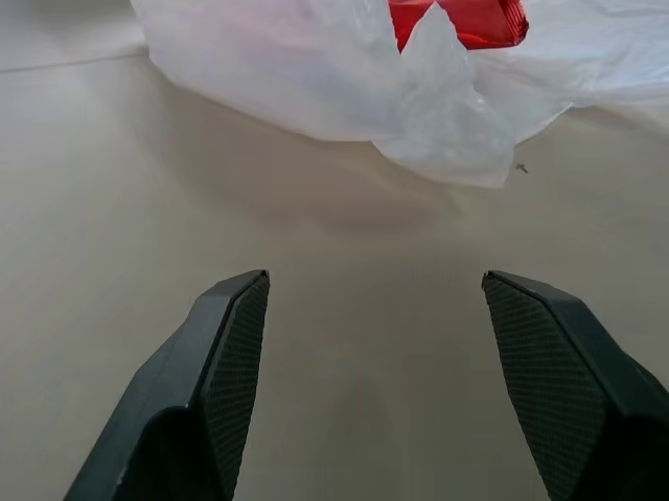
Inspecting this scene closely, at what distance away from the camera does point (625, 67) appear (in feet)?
0.85

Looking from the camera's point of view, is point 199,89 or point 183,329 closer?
point 183,329

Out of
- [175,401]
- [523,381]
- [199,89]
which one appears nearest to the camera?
[175,401]

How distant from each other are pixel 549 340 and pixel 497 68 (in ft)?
0.69

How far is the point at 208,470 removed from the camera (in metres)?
0.06

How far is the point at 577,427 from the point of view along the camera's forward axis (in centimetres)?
6.3

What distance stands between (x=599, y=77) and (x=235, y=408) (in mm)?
287

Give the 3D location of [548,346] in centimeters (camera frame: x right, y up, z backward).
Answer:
(3.8, -1.7, -7.2)

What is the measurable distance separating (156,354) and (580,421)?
66 millimetres

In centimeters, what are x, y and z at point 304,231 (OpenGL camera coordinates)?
(-1.2, 0.8, -16.2)

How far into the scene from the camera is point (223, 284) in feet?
0.29

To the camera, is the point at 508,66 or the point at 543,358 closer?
the point at 543,358

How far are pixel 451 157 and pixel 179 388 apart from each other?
0.421ft

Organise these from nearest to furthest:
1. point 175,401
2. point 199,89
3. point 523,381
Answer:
1. point 175,401
2. point 523,381
3. point 199,89

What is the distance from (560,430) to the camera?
0.07m

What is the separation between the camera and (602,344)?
6.6 cm

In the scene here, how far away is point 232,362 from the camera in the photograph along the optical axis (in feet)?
0.23

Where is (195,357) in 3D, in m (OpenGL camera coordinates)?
(-0.022, -0.017, -0.064)

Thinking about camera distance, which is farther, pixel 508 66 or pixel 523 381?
pixel 508 66

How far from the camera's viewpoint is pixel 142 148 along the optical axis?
19.3cm

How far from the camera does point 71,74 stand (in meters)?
0.22

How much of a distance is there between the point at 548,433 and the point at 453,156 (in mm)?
107
